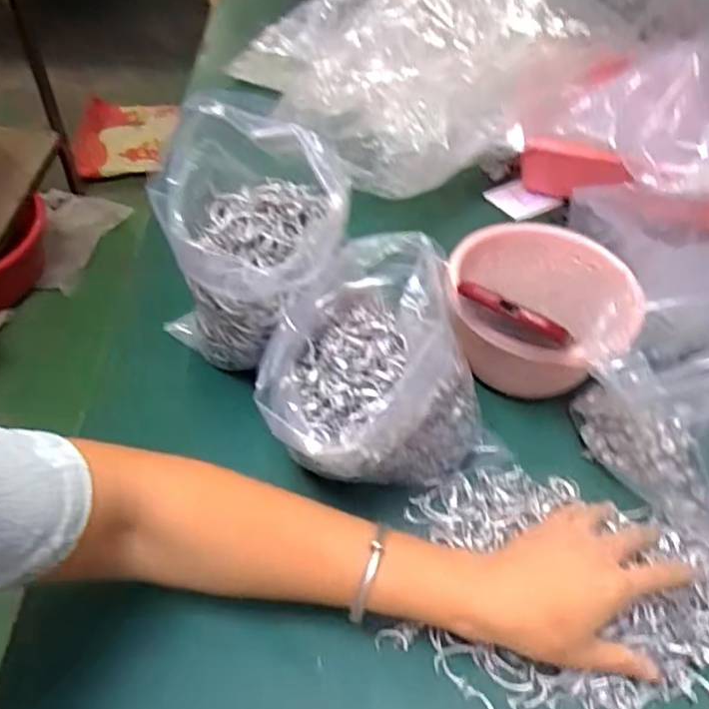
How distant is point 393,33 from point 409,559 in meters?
0.605

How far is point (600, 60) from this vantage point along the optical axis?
0.736 metres

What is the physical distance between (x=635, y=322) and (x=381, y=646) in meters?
0.289

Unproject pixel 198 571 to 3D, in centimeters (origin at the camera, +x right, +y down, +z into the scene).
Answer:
(-8.7, 12.1, 36.3)

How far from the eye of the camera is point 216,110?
0.463 metres

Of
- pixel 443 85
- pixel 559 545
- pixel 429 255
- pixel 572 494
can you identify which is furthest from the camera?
pixel 443 85

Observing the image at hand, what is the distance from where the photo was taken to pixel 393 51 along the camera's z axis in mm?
768

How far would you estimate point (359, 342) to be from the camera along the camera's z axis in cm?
44.0

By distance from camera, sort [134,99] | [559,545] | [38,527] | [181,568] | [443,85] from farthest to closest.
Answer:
[134,99]
[443,85]
[559,545]
[181,568]
[38,527]

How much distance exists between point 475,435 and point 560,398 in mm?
91

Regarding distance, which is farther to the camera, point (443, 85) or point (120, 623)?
point (443, 85)

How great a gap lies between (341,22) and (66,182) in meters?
1.292

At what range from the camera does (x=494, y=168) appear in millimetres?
757

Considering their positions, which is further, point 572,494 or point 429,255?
point 572,494

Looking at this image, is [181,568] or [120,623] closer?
[181,568]

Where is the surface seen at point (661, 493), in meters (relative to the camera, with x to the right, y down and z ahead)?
(0.223, 0.102, 0.495)

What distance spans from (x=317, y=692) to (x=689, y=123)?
567 mm

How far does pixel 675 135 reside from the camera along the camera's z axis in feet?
2.042

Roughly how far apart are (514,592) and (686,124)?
1.535 ft

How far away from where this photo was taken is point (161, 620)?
1.367 ft

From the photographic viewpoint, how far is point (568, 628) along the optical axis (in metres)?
0.370

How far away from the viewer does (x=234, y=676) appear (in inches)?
15.58

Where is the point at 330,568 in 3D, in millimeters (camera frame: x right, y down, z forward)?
(-14, 119, 367)
